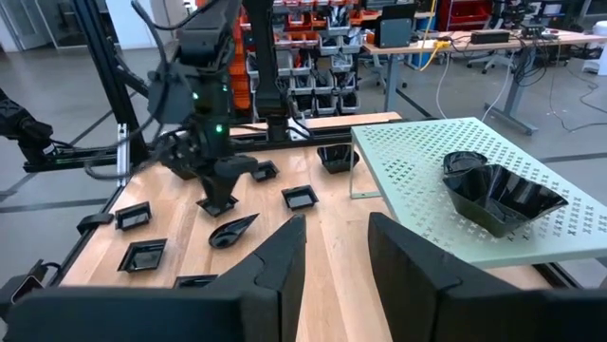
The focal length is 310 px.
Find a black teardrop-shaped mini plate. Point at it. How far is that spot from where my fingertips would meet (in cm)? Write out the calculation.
Where the fingertips would meet: at (334, 224), depth: about 10.9 cm
Black teardrop-shaped mini plate: at (229, 233), depth: about 52.6 cm
Forward = object depth - fingertip depth = 52.6 - 10.9 = 41.7 cm
Right of the fingertips: about -14.0 cm
Down from the fingertips: about 8.6 cm
Distance = sqrt(forward^2 + right^2 + down^2) = sqrt(41.7^2 + (-14.0)^2 + 8.6^2) = 44.8 cm
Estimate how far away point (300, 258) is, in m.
0.081
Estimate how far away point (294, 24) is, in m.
2.102
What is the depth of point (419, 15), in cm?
334.9
